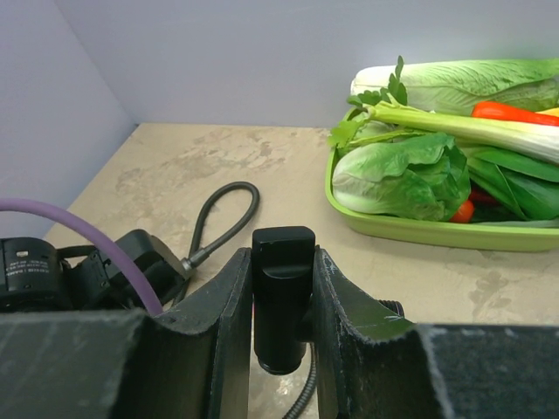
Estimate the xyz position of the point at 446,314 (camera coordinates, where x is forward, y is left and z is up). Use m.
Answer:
(0.439, -0.206, -0.129)

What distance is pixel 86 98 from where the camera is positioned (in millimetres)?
792

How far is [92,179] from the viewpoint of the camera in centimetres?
82.5

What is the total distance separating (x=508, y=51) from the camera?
1.665 ft

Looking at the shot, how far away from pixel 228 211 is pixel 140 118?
46.0cm

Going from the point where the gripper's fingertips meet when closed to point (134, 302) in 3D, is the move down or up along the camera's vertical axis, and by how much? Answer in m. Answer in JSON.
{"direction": "down", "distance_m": 0.061}

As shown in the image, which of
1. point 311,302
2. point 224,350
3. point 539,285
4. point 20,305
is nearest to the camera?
point 224,350

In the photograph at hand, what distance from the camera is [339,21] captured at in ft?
1.82

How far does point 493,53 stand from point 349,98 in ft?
0.73

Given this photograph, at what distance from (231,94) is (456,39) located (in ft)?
1.45

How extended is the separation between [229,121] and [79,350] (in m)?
0.82

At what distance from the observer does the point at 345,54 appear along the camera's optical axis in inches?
23.37

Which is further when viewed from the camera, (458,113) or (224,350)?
(458,113)

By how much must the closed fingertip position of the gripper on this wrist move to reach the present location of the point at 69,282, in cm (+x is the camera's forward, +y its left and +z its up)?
(15.0, 19.0, -4.2)

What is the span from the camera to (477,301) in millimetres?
441

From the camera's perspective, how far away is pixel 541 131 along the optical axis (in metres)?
0.43

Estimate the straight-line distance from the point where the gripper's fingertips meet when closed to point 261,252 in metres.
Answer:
0.02

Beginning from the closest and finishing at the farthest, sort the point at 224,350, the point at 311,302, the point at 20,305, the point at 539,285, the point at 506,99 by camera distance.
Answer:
the point at 224,350 < the point at 311,302 < the point at 20,305 < the point at 539,285 < the point at 506,99

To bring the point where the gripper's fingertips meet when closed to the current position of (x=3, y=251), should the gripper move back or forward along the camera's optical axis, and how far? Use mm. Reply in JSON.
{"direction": "forward", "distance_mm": 111}

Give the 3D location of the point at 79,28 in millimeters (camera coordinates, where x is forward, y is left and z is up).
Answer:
(735, 449, 404)

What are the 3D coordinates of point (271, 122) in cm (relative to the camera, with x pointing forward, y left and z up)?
(76.8, 3.4, 20.6)

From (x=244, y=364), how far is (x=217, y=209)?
56.2 centimetres

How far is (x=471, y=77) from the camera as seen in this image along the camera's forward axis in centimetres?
50.5

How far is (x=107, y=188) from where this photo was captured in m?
0.76

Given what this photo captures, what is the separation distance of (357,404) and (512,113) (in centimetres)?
52.1

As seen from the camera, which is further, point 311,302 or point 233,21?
point 233,21

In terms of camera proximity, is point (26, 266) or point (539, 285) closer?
point (26, 266)
